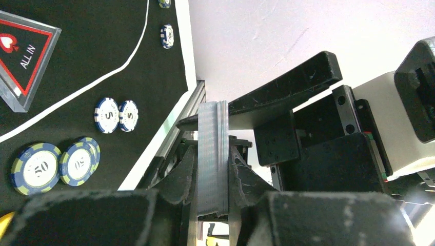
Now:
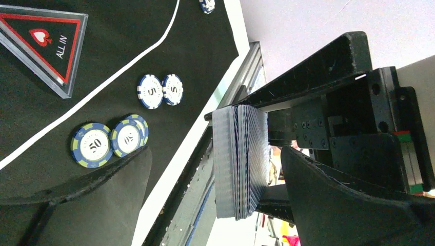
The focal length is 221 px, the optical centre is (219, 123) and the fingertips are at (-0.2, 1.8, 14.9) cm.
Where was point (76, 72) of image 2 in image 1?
[37, 85]
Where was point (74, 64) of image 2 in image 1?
[36, 76]
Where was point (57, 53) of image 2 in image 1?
[21, 62]
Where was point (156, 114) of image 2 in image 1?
[110, 139]
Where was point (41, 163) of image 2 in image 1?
out of view
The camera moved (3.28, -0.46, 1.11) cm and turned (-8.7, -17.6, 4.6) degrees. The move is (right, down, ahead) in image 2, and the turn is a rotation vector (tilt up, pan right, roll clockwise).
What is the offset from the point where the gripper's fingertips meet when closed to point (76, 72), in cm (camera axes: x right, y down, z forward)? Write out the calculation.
Match in image 1: (37, 85)
Lens distortion: small
Corrected for the turn = (37, 85) rotated by (8.7, 17.6, -4.6) degrees = (124, 69)
Disparity in x = 124 - 76 = 48 px
Pixels from centre = 124 - 219 = -95 px
Depth = (focal length * move right - pixels from centre * move ahead) / disparity = (221 * 3.28 - (-95) * 1.11) / 48 = (724.88 - (-105.45)) / 48 = 830.33 / 48 = 17.3 cm
Right of the camera ≈ -11.3 cm
Down from the camera ≈ -4.1 cm
From the fingertips = (right, down, depth) - fingertips = (-11.3, -4.1, 17.3) - (-0.2, 1.8, 14.9) = (-11.1, -5.9, 2.4) cm
Between the fingers? no
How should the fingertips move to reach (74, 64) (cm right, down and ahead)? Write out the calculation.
Match in image 1: (36, 76)
Lens distortion: small
Corrected for the turn = (36, 76) rotated by (8.7, 17.6, -4.6) degrees = (122, 62)
Disparity in x = 122 - 74 = 48 px
Pixels from centre = 122 - 219 = -97 px
Depth = (focal length * move right - pixels from centre * move ahead) / disparity = (221 * 3.28 - (-97) * 1.11) / 48 = (724.88 - (-107.67)) / 48 = 832.55 / 48 = 17.3 cm
Right of the camera = (x - centre x) * depth / focal length = (74 - 219) * 17.3 / 221 = -11.4 cm
Down from the camera = (y - centre y) * depth / focal length = (64 - 123) * 17.3 / 221 = -4.6 cm
From the fingertips = (right, down, depth) - fingertips = (-11.4, -4.6, 17.3) - (-0.2, 1.8, 14.9) = (-11.2, -6.4, 2.4) cm
Between the fingers? no
